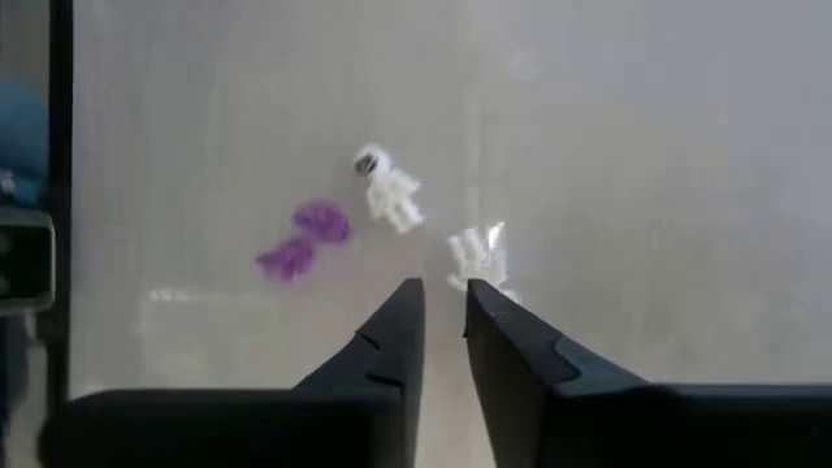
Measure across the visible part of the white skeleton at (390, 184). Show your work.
True span ≈ 3.3 cm
Endpoints: (376, 144), (407, 230)
Span in the image = √((407 − 376)² + (230 − 144)²) = 91 px
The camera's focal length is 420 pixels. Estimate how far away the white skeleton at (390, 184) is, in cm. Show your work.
Distance = focal length × true span ÷ span in the image = 420 × 3.3 ÷ 91 = 15.2 cm
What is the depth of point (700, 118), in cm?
13.0
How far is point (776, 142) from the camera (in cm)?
12.4
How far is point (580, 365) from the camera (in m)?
0.065
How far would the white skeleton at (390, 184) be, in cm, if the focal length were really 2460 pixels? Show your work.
Distance = focal length × true span ÷ span in the image = 2460 × 3.3 ÷ 91 = 89.2 cm
